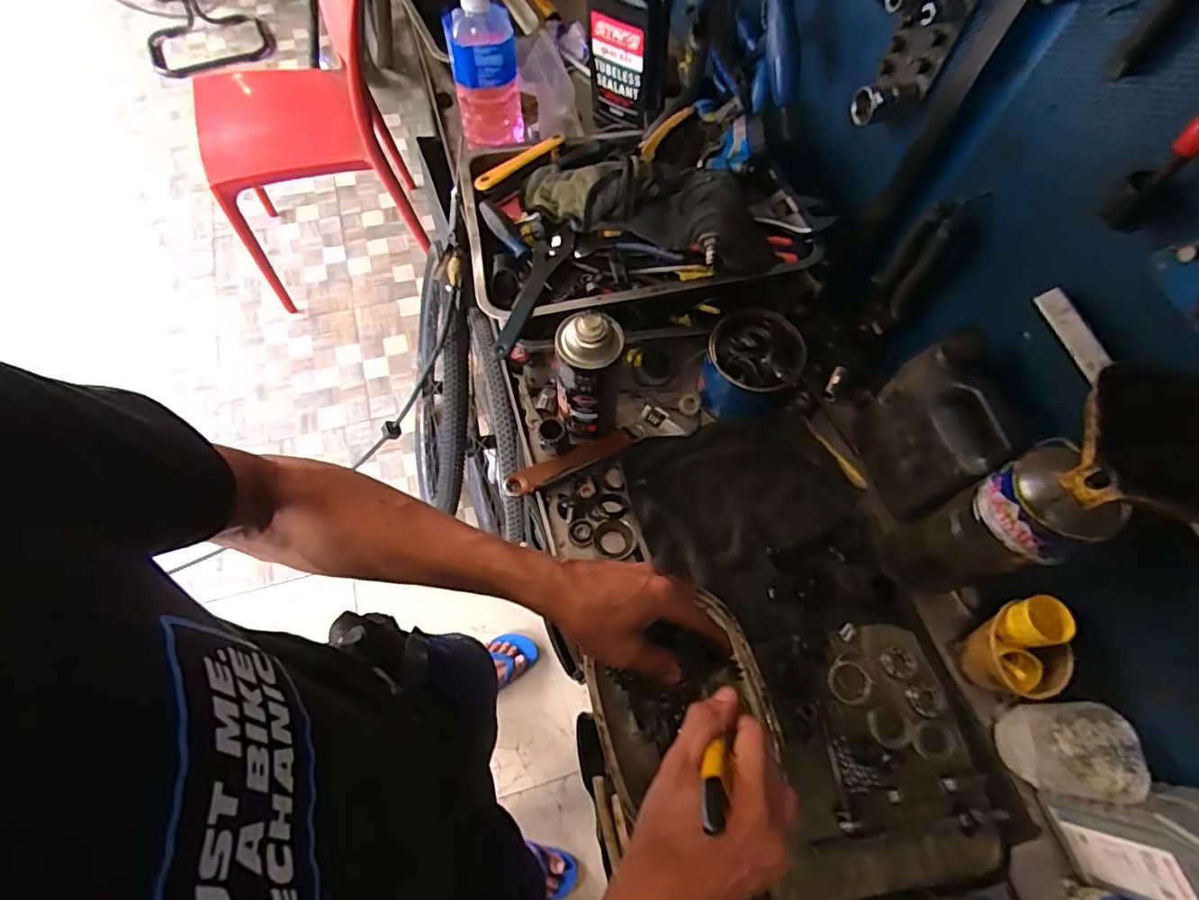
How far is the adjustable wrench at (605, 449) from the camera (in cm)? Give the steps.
Edge pixels: (505, 482), (674, 417)
Actual size across the line of sight ≈ 20.2 cm
Size in the image = sqrt((674 - 505)^2 + (482 - 417)^2) = 181 px
Focal length ≈ 570 px
Distance = focal length * actual size / size in the image = 570 * 20.2 / 181 = 63.6 cm
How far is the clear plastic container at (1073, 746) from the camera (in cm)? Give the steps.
Edge pixels: (994, 737), (1146, 762)
Actual size across the line of sight ≈ 13.5 cm
Size in the image = sqrt((1146 - 994)^2 + (762 - 737)^2) = 154 px
Distance = focal length * actual size / size in the image = 570 * 13.5 / 154 = 50.0 cm
